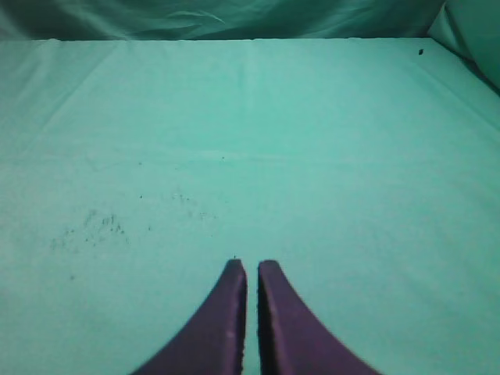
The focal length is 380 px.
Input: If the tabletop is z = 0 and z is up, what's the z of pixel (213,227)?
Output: 0 mm
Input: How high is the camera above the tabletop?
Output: 235 mm
